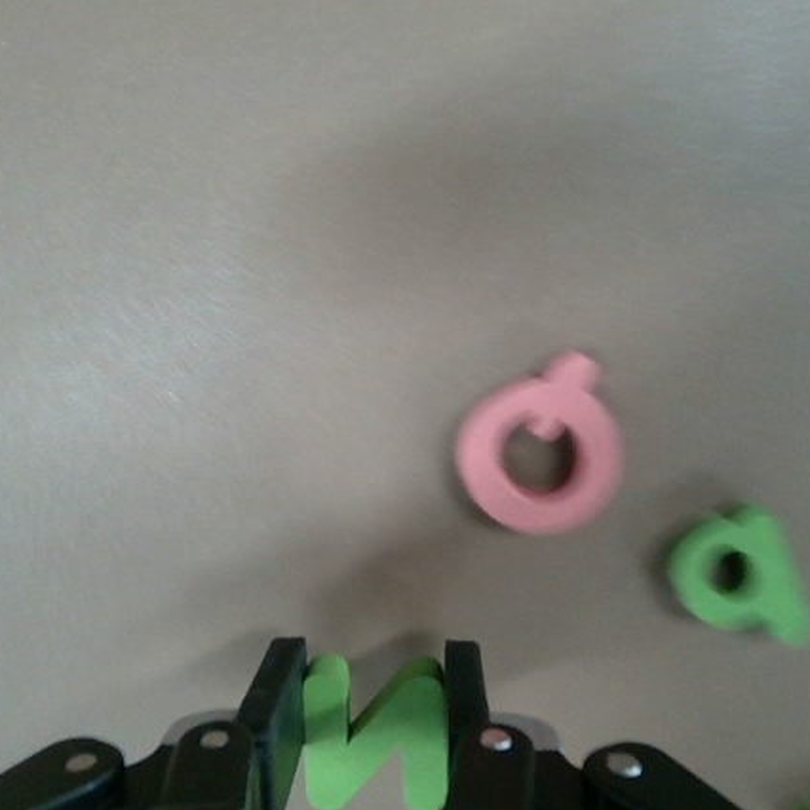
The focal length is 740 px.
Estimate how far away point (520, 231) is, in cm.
15.4
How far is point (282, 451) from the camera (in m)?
0.164
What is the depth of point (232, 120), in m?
0.150
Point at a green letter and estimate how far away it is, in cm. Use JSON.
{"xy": [765, 601], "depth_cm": 16.2}
